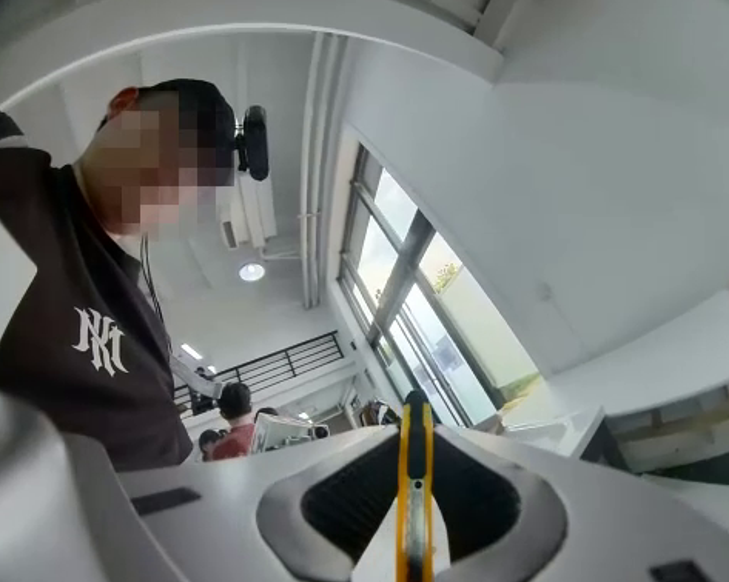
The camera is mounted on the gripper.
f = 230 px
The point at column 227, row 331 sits 6.2m from the camera.
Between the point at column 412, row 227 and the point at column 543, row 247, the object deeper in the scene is the point at column 412, row 227.
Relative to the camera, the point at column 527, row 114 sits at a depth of 1.0m.
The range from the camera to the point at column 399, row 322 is 3.7m.
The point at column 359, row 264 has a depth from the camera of 5.1m.
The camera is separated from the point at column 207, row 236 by 5.2m.
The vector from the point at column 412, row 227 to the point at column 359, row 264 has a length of 2.4m.
